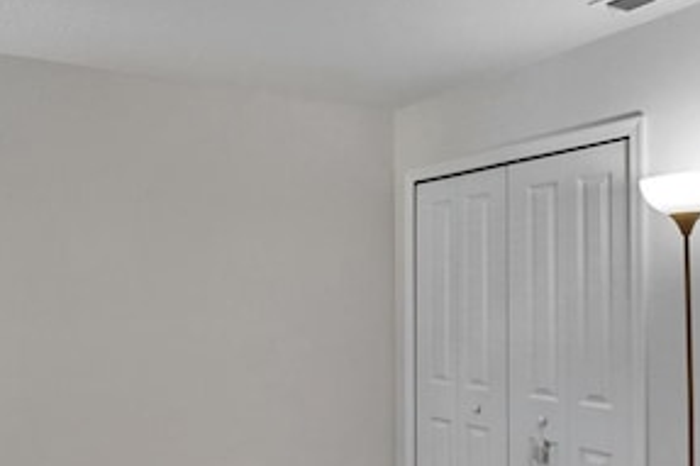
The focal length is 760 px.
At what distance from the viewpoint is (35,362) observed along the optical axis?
296 centimetres

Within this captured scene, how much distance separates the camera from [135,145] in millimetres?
3316

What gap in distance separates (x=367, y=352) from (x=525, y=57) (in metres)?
1.59

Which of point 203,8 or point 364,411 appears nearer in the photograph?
point 203,8

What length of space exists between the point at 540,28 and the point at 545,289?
3.40 feet

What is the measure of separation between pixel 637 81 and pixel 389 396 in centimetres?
189

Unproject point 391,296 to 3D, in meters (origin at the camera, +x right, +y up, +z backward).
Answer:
(0.20, -0.34, -4.09)

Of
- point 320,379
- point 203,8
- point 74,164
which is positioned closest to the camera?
point 203,8

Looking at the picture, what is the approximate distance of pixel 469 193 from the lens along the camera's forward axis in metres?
3.74

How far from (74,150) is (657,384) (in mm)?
2450

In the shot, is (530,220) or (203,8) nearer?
(203,8)

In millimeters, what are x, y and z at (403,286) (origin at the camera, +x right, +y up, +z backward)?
(262, -291, -4054)

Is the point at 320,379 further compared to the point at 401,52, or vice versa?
the point at 320,379

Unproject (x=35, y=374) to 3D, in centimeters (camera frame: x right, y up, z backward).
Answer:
(-131, -58, -296)

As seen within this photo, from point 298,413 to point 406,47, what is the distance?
1.77 m

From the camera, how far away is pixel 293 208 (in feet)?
12.4

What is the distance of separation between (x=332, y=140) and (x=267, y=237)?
63cm

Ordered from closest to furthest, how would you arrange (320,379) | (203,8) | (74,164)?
(203,8)
(74,164)
(320,379)

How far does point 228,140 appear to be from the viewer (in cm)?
360

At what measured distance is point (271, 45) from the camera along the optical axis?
120 inches

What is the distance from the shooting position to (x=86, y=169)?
10.4ft

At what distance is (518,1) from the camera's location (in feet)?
9.10

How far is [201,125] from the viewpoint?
11.5ft
